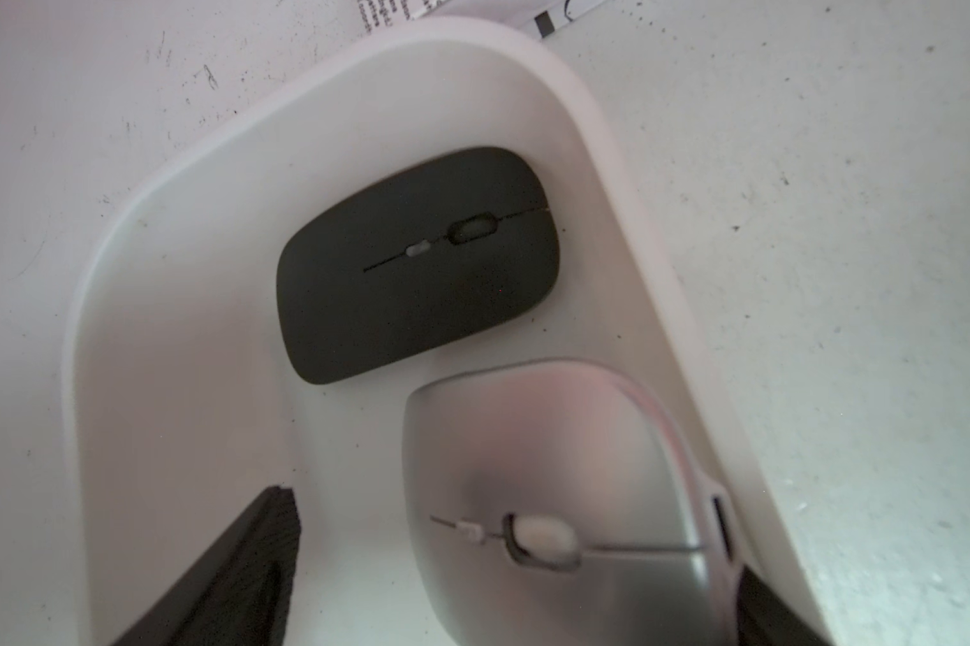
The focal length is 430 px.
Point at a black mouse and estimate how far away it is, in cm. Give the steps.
Pixel: (427, 259)
Edge pixels: (382, 180), (442, 344)
Size in pixels = sqrt((442 - 382)^2 + (344 - 180)^2) = 175 px
True size: about 5.6 cm
Depth = focal length * true size / size in pixels = 430 * 5.6 / 175 = 13.8 cm
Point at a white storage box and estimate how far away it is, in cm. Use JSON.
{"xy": [198, 421], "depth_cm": 14.7}
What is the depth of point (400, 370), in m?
0.16
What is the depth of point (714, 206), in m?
0.14
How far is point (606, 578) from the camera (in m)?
0.07
